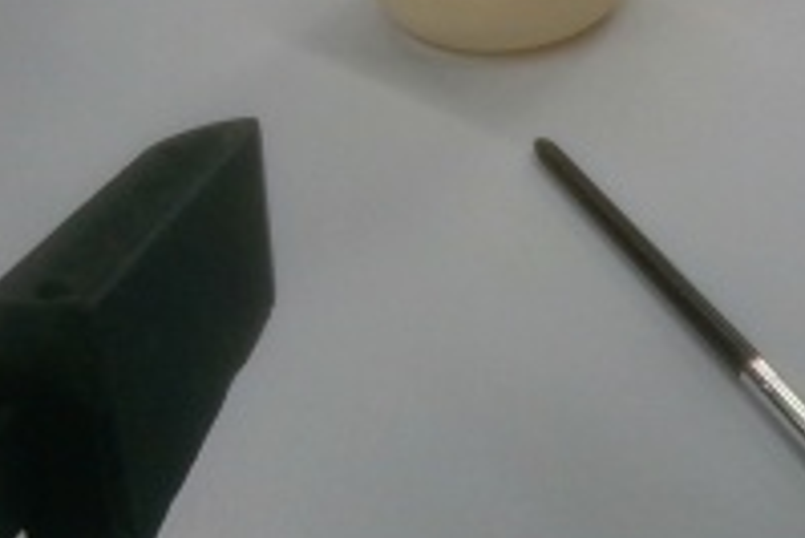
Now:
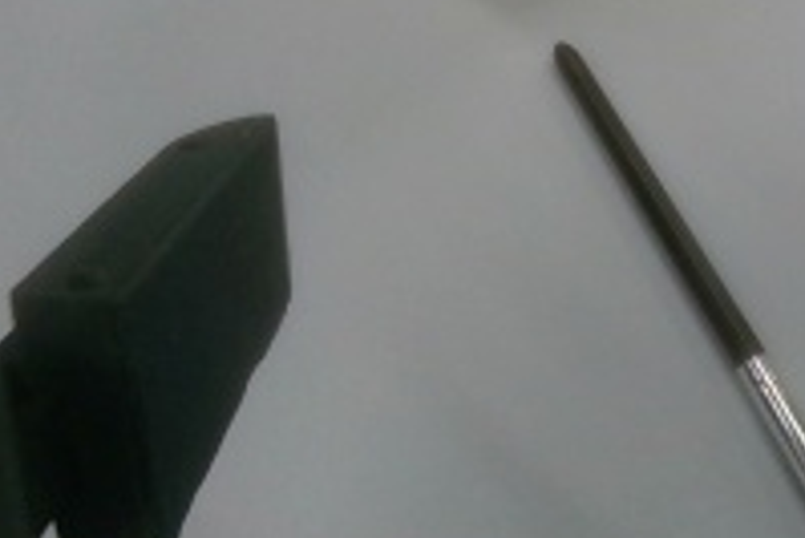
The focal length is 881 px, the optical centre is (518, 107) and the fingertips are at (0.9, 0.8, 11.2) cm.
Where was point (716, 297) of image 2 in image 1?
[712, 322]
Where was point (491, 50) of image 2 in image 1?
[473, 153]
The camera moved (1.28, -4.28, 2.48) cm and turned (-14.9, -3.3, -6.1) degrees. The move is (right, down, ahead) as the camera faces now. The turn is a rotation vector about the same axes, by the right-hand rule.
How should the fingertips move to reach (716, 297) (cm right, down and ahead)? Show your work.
Same point in image 1: (712, 322)
Lens distortion: small
Without the rotation = (712, 322) rotated by (14.9, 3.3, 6.1) degrees = (747, 112)
Parallax in y = 112 − 297 = -185 px
Pixels from centre = 112 − 107 = 5 px
Depth = (focal length × move down − pixels from centre × move ahead) ÷ parallax = (881 × (-4.28) − 5 × 2.48) ÷ (-185) = (-3770.68 − 12.4) ÷ (-185) = -3783.08 ÷ (-185) = 20.4 cm
Right of the camera = (x − centre x) × depth ÷ focal length = (716 − 518) × 20.4 ÷ 881 = 4.6 cm
Down from the camera = (y − centre y) × depth ÷ focal length = (297 − 107) × 20.4 ÷ 881 = 4.4 cm
From the fingertips = (right, down, depth) − fingertips = (4.6, 4.4, 20.4) − (0.9, 0.8, 11.2) = (3.7, 3.6, 9.2) cm
If I closed now, would that point be between the fingertips? no
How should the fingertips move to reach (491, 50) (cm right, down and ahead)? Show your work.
Same point in image 1: (473, 153)
Lens distortion: small
Without the rotation = (473, 153) rotated by (14.9, 3.3, 6.1) degrees = (531, -81)
Parallax in y = -81 − 50 = -131 px
Pixels from centre = -81 − 107 = -188 px
Depth = (focal length × move down − pixels from centre × move ahead) ÷ parallax = (881 × (-4.28) − (-188) × 2.48) ÷ (-131) = (-3770.68 − (-466.24)) ÷ (-131) = -3304.44 ÷ (-131) = 25.2 cm
Right of the camera = (x − centre x) × depth ÷ focal length = (491 − 518) × 25.2 ÷ 881 = -0.8 cm
Down from the camera = (y − centre y) × depth ÷ focal length = (50 − 107) × 25.2 ÷ 881 = -1.6 cm
From the fingertips = (right, down, depth) − fingertips = (-0.8, -1.6, 25.2) − (0.9, 0.8, 11.2) = (-1.7, -2.4, 14.0) cm
If I closed now, would that point be between the fingertips? no
